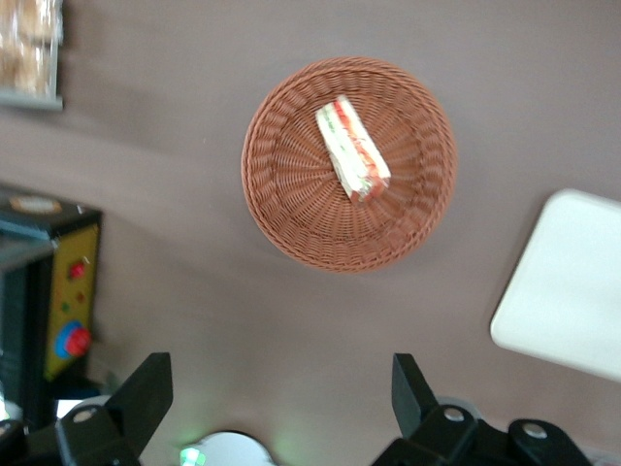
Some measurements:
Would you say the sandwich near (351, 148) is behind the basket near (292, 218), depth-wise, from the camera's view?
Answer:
No
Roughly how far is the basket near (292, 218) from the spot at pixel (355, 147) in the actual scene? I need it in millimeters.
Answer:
Close to 161 mm.
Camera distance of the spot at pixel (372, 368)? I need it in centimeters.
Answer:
The spot at pixel (372, 368) sits about 65.8 cm away.
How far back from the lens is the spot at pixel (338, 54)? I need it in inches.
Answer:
Its depth is about 20.8 in.
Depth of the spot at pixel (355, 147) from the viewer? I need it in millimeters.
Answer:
Somewhere near 469 mm.
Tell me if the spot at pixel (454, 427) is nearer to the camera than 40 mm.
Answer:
No
